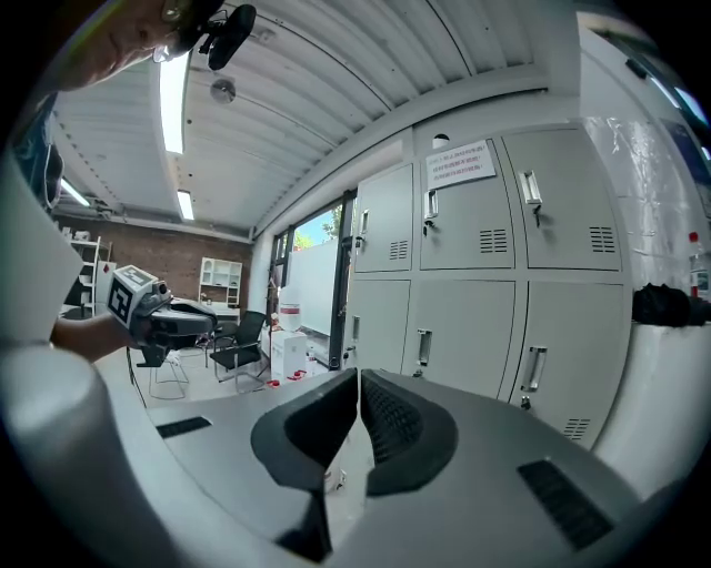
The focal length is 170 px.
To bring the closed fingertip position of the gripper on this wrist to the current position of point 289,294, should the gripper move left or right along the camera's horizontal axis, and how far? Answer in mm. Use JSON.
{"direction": "left", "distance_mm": 736}

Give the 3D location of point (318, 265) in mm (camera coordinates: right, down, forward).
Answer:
(-603, -281, 2474)

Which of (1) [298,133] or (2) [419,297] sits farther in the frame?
(1) [298,133]

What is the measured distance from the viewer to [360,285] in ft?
2.268

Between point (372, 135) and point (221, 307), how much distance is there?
201.41 inches

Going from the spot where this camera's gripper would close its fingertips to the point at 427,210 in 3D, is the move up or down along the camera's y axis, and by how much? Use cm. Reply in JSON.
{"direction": "up", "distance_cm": 30.3}

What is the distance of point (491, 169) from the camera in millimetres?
362

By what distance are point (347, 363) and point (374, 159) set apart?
1.819 metres

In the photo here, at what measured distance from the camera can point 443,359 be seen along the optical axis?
1.403ft

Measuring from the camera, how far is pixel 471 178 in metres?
0.406

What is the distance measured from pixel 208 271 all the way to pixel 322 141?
4433mm

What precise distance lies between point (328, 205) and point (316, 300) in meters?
1.478

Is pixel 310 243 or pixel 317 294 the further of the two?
pixel 310 243

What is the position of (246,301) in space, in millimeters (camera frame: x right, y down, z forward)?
(-3315, 500, 4401)

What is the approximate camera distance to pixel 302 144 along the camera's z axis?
1621mm

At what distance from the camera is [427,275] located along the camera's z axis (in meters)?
0.498

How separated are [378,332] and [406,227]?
39.2cm

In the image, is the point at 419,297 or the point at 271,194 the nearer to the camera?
the point at 419,297

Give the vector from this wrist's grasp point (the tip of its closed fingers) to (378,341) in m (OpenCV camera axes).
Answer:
(0.081, 0.158, 0.493)

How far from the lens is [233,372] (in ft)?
6.837

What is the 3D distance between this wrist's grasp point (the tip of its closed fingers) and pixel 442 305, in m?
0.428

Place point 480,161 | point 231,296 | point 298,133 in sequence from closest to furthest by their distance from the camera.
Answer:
point 480,161 < point 298,133 < point 231,296

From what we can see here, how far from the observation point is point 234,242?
4.164 meters

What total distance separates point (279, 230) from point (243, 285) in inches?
81.57

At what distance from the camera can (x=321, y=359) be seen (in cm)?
206.2

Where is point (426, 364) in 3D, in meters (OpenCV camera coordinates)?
(0.206, 0.244, 0.461)

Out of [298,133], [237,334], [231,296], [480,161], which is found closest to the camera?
[480,161]
